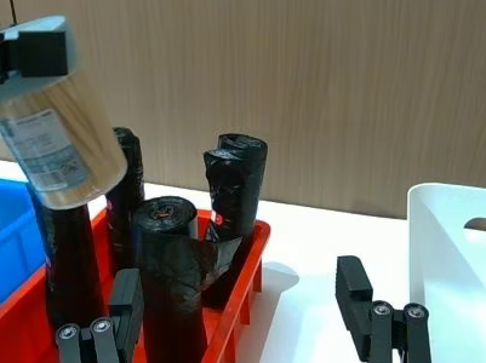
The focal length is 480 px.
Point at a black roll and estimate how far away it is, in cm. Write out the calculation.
Location: (75, 301)
Endpoints: (46, 257), (94, 250)
Span in pixels = √((94 − 46)² + (257 − 250)²) = 49 px
Real span ≈ 3.7 cm
Distance = focal length × real span / span in pixels = 480 × 3.7 / 49 = 36.2 cm
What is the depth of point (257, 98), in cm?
61.2
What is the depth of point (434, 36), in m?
0.520
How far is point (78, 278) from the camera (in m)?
0.387
